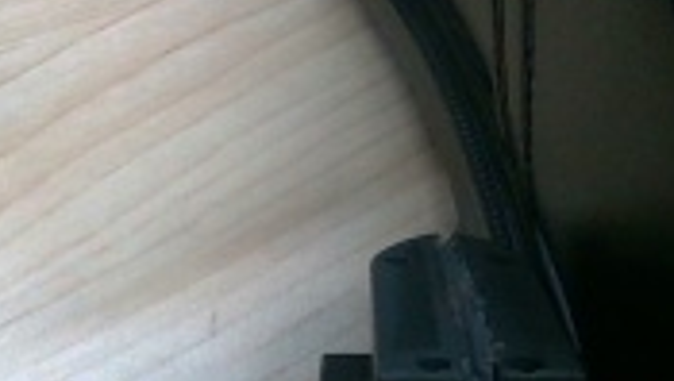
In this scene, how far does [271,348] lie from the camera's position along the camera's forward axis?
0.426 ft

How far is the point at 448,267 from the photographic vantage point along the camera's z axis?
0.318ft

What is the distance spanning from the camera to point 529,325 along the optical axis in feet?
0.275

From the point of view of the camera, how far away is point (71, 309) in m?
0.133

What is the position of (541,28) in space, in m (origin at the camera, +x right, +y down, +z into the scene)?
(0.022, -0.017, 0.090)

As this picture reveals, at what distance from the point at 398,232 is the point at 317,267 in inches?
0.60

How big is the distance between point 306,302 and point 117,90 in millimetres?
56

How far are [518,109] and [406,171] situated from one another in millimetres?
51

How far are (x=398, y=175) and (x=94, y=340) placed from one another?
0.058 m

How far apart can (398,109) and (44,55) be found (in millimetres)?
67

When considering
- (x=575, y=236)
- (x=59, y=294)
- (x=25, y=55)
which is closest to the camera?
(x=575, y=236)

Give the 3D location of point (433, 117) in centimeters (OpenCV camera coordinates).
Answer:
(1.6, -1.2, 14.2)

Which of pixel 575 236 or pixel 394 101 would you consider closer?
pixel 575 236

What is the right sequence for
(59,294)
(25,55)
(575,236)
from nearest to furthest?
(575,236)
(59,294)
(25,55)

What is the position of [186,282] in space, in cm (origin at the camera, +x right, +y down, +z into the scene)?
(-2.4, 1.5, 13.6)

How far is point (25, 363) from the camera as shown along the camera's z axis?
0.419 ft

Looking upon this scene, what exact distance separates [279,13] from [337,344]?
7.1cm

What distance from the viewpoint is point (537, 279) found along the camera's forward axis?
0.324 ft

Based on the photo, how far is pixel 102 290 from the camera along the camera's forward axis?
135 millimetres

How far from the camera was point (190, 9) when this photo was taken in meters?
0.170

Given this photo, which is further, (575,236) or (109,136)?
(109,136)

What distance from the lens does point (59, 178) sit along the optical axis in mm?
147
